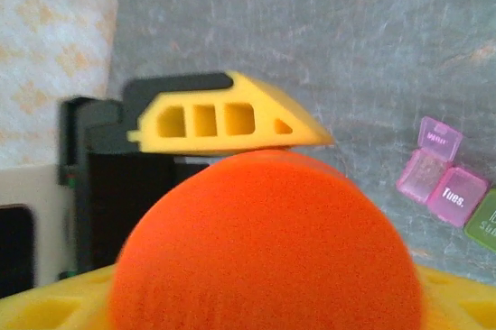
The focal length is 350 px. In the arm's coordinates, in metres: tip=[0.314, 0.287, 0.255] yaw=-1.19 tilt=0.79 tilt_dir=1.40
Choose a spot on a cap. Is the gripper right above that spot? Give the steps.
Cap: at (266, 257)
Where the gripper would land: (460, 178)
Gap right in the picture ≈ 0.020 m, ignoring height (the point only appears left of the landing spot because of the viewpoint)
Gap up in the picture ≈ 0.019 m, ignoring height (the point only appears below the landing spot because of the viewpoint)
Picture right, in the arm's axes = (cos(yaw), sin(yaw)) = (cos(-1.19), sin(-1.19)) = (0.372, -0.928)
Picture up, in the arm's axes = (-sin(yaw), cos(yaw)) = (0.928, 0.372)
Move = gap right × picture right + gap up × picture up = 0.020 × (0.372, -0.928) + 0.019 × (0.928, 0.372) = (0.025, -0.011) m
New position = tip + move = (0.314, 0.287) + (0.025, -0.011) = (0.339, 0.276) m
Length of the move = √(0.025² + (-0.011)²) = 0.027 m
Lined up (within 0.02 m)? 0.027 ≥ 0.02, so no
